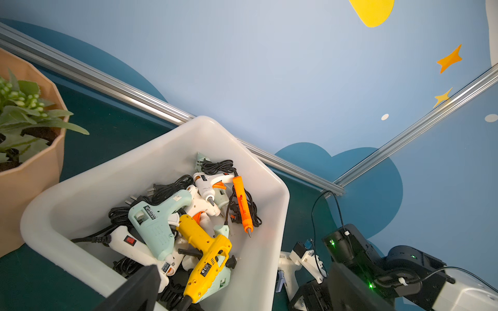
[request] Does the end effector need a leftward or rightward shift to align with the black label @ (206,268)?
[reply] It's left for the black label @ (206,268).
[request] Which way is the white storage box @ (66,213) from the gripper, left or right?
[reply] left
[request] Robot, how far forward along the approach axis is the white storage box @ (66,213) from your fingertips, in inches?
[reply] 3.9in forward.
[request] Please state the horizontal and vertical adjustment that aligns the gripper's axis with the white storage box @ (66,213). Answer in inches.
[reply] Go 8.4in left and 2.0in down.
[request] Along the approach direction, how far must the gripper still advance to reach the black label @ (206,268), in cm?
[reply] The black label @ (206,268) is 11.2cm ahead.
